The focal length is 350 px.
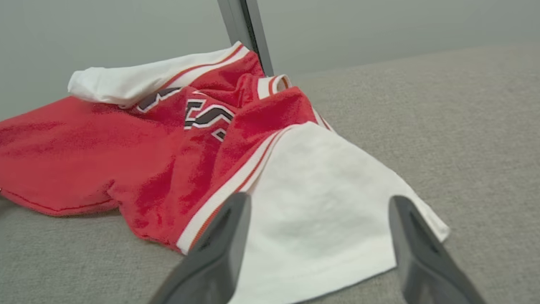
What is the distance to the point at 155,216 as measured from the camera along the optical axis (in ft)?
0.734

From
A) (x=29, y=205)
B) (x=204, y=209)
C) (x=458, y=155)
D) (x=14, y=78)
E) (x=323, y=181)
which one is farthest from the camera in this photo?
(x=14, y=78)

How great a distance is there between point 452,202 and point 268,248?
0.110 m

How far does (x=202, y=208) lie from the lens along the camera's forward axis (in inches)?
8.08

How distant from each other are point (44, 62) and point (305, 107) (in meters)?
0.682

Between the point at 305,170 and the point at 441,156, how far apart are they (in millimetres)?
105

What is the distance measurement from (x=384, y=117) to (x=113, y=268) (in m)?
0.218

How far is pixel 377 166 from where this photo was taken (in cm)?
18.8

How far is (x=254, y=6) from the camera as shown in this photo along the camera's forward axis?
639 mm

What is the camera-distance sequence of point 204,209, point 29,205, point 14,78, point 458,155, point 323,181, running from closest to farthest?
1. point 323,181
2. point 204,209
3. point 458,155
4. point 29,205
5. point 14,78

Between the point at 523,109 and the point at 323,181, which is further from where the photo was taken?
the point at 523,109

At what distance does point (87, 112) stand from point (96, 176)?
0.081m

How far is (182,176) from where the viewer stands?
235 millimetres

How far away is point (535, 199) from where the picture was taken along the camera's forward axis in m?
0.180

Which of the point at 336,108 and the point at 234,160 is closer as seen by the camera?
the point at 234,160

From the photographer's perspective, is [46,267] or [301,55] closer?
[46,267]

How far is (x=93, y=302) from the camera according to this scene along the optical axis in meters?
0.196

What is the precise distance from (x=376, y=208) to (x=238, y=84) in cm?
19.0

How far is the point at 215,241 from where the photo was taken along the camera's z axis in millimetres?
89

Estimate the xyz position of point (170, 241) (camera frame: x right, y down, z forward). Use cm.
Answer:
(-5.6, 5.2, 20.7)

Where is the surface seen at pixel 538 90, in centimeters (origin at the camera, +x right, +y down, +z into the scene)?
(22.6, -5.4, 27.0)

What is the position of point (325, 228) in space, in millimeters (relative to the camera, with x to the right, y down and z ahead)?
(28, 39, 177)

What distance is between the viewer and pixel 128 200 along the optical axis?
234 mm
